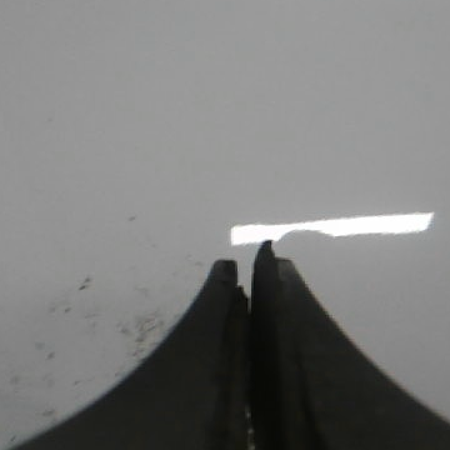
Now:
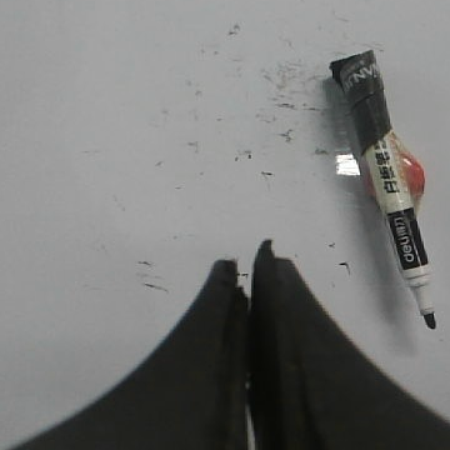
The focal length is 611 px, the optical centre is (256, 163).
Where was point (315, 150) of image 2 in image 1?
hidden
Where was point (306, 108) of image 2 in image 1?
hidden
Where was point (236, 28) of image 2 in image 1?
[84, 284]
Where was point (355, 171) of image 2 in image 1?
hidden
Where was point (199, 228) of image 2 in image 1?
out of view
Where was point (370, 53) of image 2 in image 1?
hidden
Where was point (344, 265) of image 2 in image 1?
out of view
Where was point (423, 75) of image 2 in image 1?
hidden
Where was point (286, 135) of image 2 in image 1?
hidden
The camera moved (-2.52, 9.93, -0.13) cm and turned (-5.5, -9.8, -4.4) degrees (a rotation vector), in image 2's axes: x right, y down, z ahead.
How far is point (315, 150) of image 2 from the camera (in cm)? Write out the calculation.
Same point in image 1: hidden, so can't triangulate
Depth by eye ~ 32.4 cm
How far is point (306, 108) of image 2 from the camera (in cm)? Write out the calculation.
Same point in image 1: hidden, so can't triangulate
Depth by eye ~ 32.6 cm
